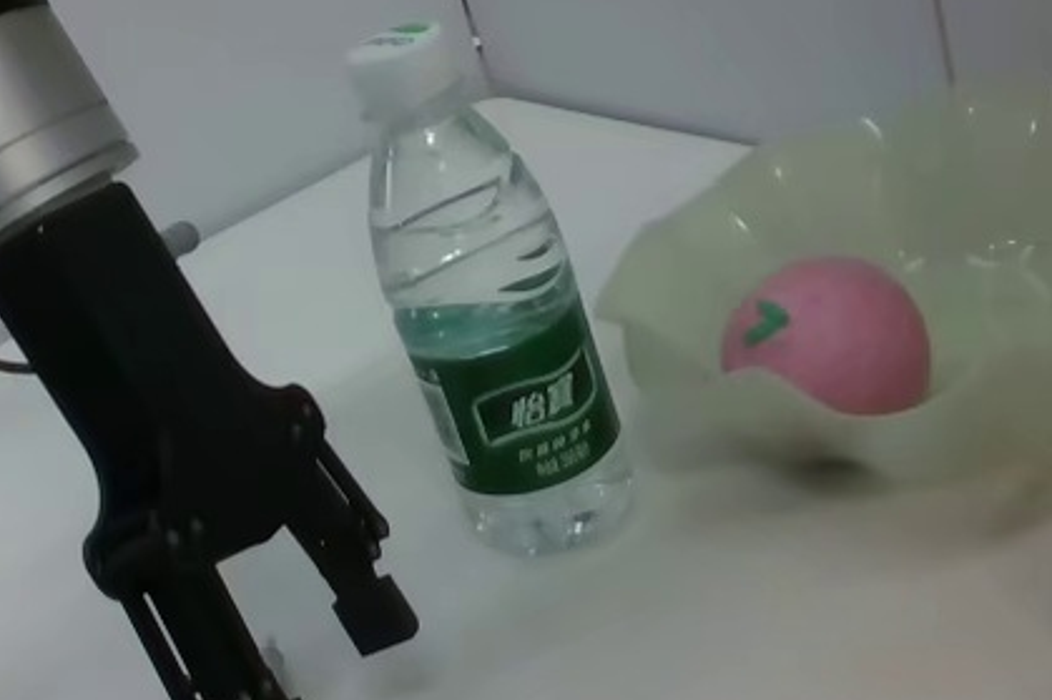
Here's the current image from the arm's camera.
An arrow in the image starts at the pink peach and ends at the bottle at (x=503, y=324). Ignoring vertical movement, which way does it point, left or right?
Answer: Left
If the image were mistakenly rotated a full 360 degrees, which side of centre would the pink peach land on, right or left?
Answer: Right
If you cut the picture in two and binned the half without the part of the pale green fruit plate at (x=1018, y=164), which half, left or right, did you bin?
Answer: Left
